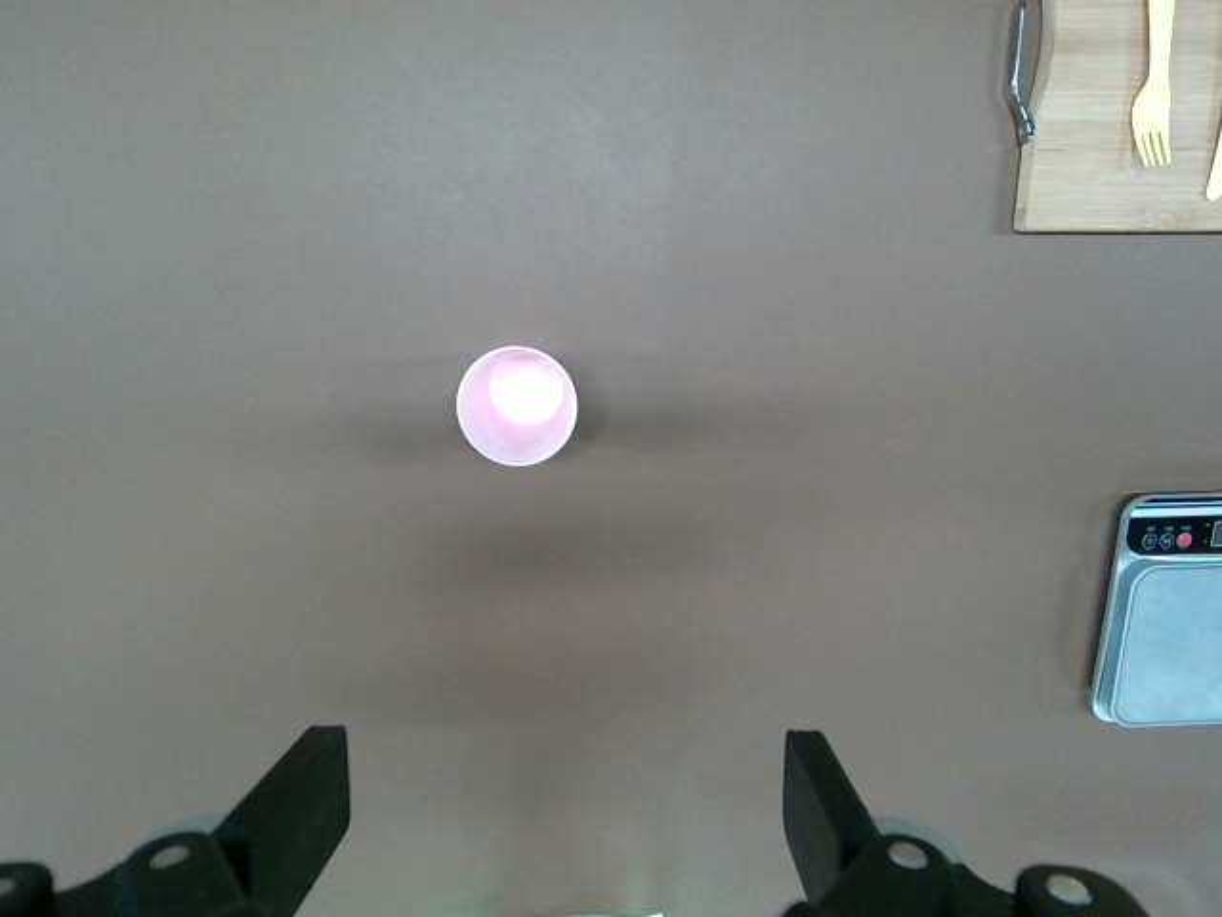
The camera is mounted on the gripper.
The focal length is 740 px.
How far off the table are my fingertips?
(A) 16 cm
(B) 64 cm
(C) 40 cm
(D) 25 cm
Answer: (C) 40 cm
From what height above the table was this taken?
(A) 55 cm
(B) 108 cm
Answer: (A) 55 cm
